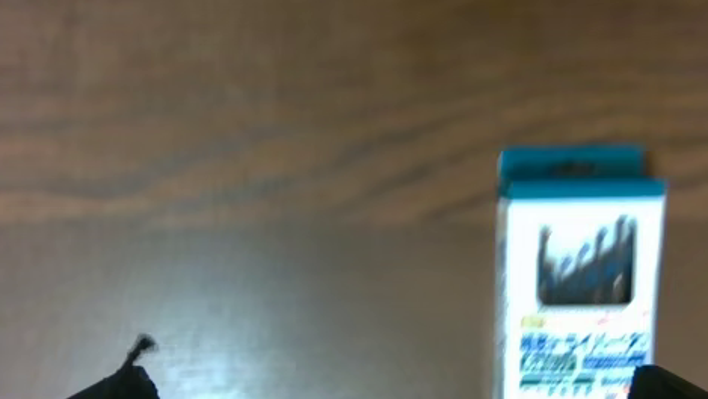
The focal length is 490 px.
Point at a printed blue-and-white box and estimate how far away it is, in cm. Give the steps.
Pixel: (581, 197)
Opposite edges: (497, 291), (657, 294)
Size in the image = sqrt((657 - 497)^2 + (294 - 291)^2) = 160 px
Physical size: about 7.8 cm
Depth = focal length * physical size / size in the image = 490 * 7.8 / 160 = 23.9 cm
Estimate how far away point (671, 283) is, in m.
0.263
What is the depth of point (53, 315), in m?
0.252
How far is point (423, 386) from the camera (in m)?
0.265
